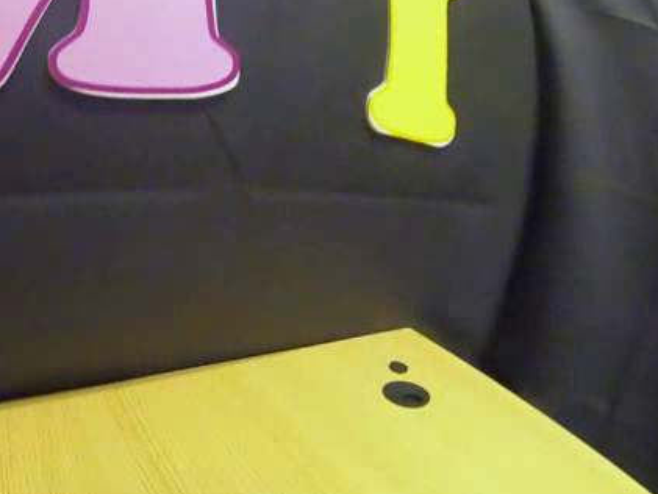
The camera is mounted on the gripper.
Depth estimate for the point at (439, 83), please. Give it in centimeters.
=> Around 58.0 centimeters
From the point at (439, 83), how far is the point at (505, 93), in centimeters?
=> Around 16.9 centimeters
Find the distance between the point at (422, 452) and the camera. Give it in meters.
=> Around 0.461 meters
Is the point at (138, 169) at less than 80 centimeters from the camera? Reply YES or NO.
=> YES
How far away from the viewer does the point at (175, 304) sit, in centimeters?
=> Around 46.2 centimeters
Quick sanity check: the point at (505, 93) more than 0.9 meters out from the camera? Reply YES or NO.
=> NO
